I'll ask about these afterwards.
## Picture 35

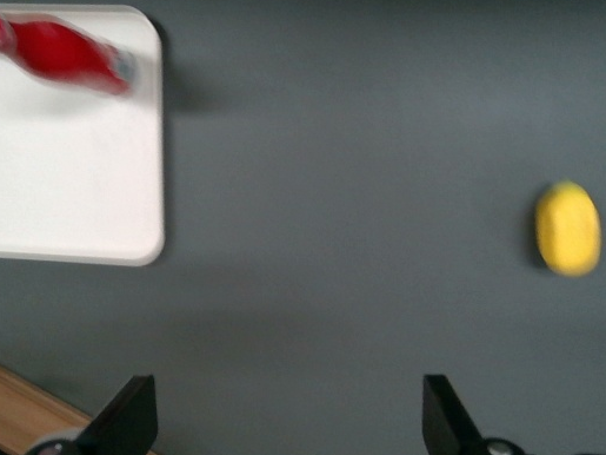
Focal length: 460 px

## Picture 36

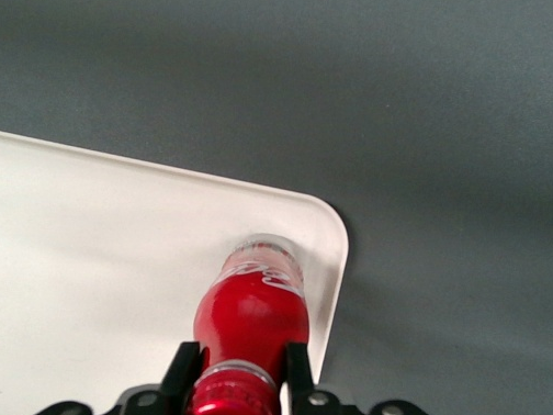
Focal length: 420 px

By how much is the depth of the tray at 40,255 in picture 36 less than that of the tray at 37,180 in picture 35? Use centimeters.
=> 19 cm
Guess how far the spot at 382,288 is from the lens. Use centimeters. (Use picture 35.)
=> about 49 cm
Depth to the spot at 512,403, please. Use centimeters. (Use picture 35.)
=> about 50 cm
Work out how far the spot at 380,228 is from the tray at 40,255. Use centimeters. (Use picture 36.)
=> about 26 cm
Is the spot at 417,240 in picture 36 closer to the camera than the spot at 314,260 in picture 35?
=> yes
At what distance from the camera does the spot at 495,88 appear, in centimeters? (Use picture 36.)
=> about 29 cm
